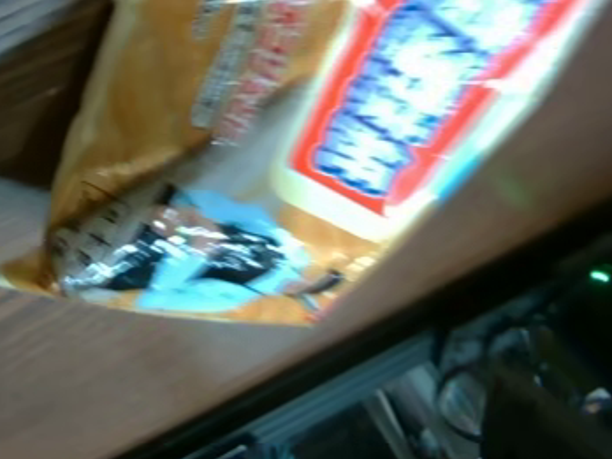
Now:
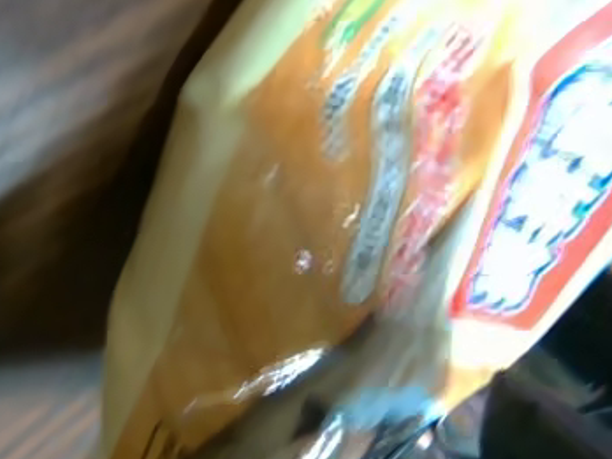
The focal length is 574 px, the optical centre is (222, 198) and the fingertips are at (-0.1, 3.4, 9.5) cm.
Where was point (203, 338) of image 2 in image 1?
[109, 130]
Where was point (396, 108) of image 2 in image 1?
[250, 17]
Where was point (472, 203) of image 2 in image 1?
[305, 83]
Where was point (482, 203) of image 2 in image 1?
[316, 89]
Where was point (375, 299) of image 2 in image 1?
[213, 128]
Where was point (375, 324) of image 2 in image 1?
[212, 144]
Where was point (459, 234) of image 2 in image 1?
[296, 107]
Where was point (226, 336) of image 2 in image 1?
[120, 132]
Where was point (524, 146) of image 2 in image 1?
[362, 60]
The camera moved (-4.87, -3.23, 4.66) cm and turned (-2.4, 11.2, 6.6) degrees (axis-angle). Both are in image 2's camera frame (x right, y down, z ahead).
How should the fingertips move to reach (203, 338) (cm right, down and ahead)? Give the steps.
Same point in image 1: (109, 130)
Lens distortion: small
Without the rotation = (109, 130) rotated by (2.4, -11.2, -6.6) degrees = (-24, 122)
Parallax in x = -24 - 203 = -227 px
Pixels from centre = -24 - 222 = -246 px
Depth = (focal length * move right - pixels from centre * move ahead) / parallax = (574 * (-4.87) - (-246) * 4.66) / (-227) = (-2795.38 - (-1146.36)) / (-227) = -1649.02 / (-227) = 7.3 cm
Right of the camera = (x - centre x) * depth / focal length = (203 - 222) * 7.3 / 574 = -0.2 cm
Down from the camera = (y - centre y) * depth / focal length = (338 - 198) * 7.3 / 574 = 1.8 cm
Offset = (right, down, depth) - fingertips = (-0.2, 1.8, 7.3) - (-0.1, 3.4, 9.5) = (-0.1, -1.6, -2.2) cm
Between the fingers? no
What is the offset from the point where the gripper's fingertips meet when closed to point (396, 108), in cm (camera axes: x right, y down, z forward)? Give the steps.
Same point in image 1: (250, 17)
Lens distortion: small
Without the rotation = (250, 17) rotated by (2.4, -11.2, -6.6) degrees = (114, -8)
Parallax in x = 114 - 396 = -282 px
Pixels from centre = 114 - 222 = -108 px
Depth = (focal length * move right - pixels from centre * move ahead) / parallax = (574 * (-4.87) - (-108) * 4.66) / (-282) = (-2795.38 - (-503.28)) / (-282) = -2292.1 / (-282) = 8.1 cm
Right of the camera = (x - centre x) * depth / focal length = (396 - 222) * 8.1 / 574 = 2.5 cm
Down from the camera = (y - centre y) * depth / focal length = (108 - 198) * 8.1 / 574 = -1.3 cm
Offset = (right, down, depth) - fingertips = (2.5, -1.3, 8.1) - (-0.1, 3.4, 9.5) = (2.6, -4.7, -1.4) cm
Between the fingers? no
